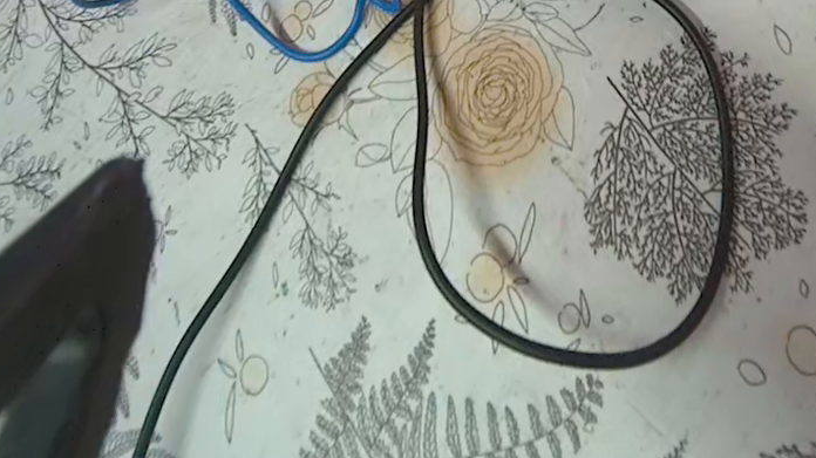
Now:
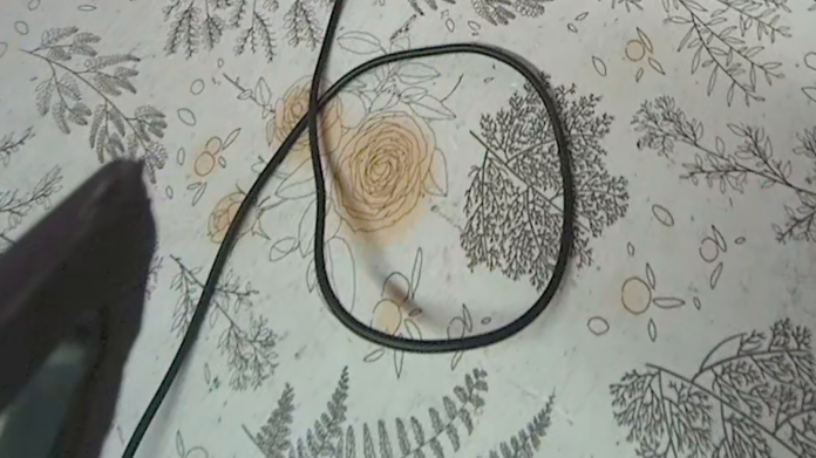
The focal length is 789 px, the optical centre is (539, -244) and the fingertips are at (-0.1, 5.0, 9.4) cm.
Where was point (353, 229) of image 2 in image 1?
[456, 156]
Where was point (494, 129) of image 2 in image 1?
[638, 83]
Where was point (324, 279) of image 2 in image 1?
[417, 207]
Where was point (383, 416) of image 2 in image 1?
[473, 394]
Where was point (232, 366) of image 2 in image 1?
[304, 275]
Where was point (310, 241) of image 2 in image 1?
[404, 156]
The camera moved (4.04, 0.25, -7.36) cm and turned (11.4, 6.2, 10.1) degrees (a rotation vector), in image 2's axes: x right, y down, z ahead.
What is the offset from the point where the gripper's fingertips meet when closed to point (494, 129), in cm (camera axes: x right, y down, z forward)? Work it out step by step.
Same point in image 1: (638, 83)
Lens distortion: small
With the camera's turn undone = (638, 83) rotated by (-11.4, -6.2, -10.1) degrees = (634, 262)
Disparity in x = 634 - 494 = 140 px
Pixels from centre = 634 - 539 = 95 px
Depth = (focal length × move right - pixels from centre × move ahead) / disparity = (789 × 4.04 - 95 × (-7.36)) / 140 = (3187.56 - (-699.2)) / 140 = 3886.76 / 140 = 27.8 cm
Right of the camera ≈ -1.6 cm
Down from the camera ≈ 12.3 cm
Offset = (right, down, depth) - fingertips = (-1.6, 12.3, 27.8) - (-0.1, 5.0, 9.4) = (-1.5, 7.3, 18.4) cm
If I closed now, would that point be between the fingertips? no
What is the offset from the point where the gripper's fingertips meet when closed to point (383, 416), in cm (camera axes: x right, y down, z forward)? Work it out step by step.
Same point in image 1: (473, 394)
Lens distortion: small
With the camera's turn undone = (473, 394) rotated by (-11.4, -6.2, -10.1) degrees = (518, 726)
Disparity in y = 726 - 416 = 310 px
Pixels from centre = 726 - (-244) = 970 px
Depth = (focal length × move down - pixels from centre × move ahead) / disparity = (789 × 0.25 - 970 × (-7.36)) / 310 = (197.25 - (-7139.2)) / 310 = 7336.45 / 310 = 23.7 cm
Right of the camera ≈ -4.7 cm
Down from the camera ≈ 18.6 cm
Offset = (right, down, depth) - fingertips = (-4.7, 18.6, 23.7) - (-0.1, 5.0, 9.4) = (-4.6, 13.6, 14.3) cm
If I closed now, would that point be between the fingertips? no
